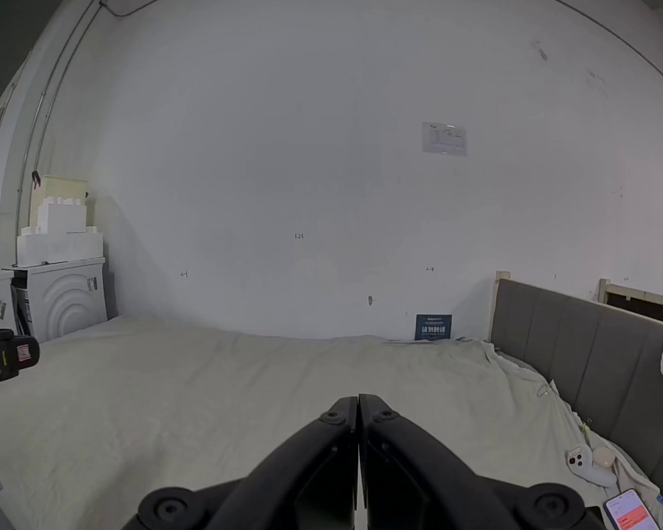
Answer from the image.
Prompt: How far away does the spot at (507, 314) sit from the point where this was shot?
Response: The depth is 924 millimetres.

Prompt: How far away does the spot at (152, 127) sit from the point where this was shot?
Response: The depth is 1296 millimetres.

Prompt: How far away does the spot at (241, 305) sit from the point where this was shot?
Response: The depth is 1292 millimetres.

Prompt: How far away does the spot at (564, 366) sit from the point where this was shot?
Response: The depth is 520 millimetres.

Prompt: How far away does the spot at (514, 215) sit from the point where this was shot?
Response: The depth is 1119 millimetres.

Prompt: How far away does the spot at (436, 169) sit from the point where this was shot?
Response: The depth is 1153 millimetres.

